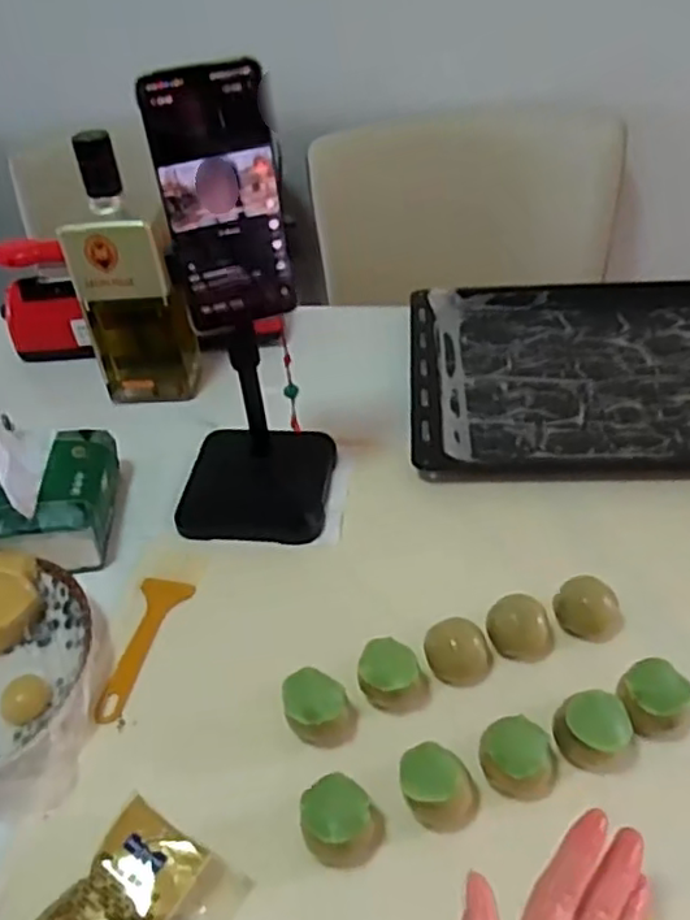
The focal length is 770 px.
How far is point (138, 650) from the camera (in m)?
0.56
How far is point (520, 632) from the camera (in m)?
0.52
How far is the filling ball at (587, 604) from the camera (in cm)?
53.8
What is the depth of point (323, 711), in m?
0.47
